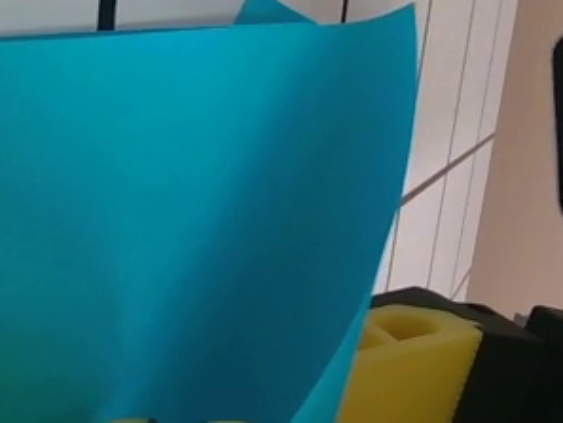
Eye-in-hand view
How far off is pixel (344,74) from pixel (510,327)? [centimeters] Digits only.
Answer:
7
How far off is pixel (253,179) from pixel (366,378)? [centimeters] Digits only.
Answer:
5
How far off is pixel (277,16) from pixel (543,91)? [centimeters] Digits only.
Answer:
52
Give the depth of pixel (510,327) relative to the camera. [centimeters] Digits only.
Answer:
16
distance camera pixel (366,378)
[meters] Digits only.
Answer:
0.14
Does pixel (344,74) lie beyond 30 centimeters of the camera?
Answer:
No.
